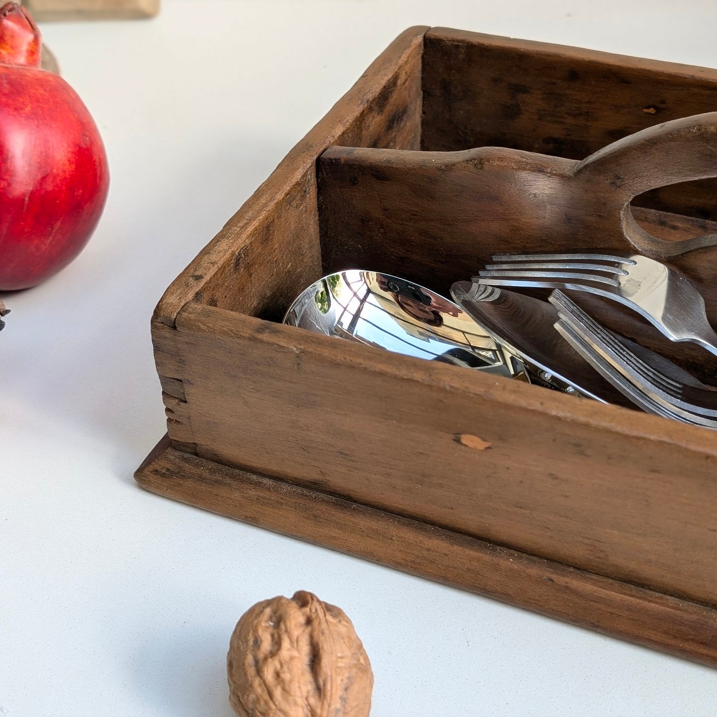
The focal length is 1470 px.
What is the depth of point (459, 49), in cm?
51.8
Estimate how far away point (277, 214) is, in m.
0.44
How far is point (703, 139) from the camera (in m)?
0.40
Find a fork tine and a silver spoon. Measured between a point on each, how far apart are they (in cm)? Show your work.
Fork tine: at (560, 258), depth ≈ 43.5 cm
Silver spoon: at (398, 320), depth ≈ 44.8 cm
Difference across the image ≈ 5.1 cm
Depth difference = 44.8 − 43.5 = 1.3 cm
Total distance = √(difference across the image² + depth difference²) = √(5.1² + 1.3²) = 5.3 cm
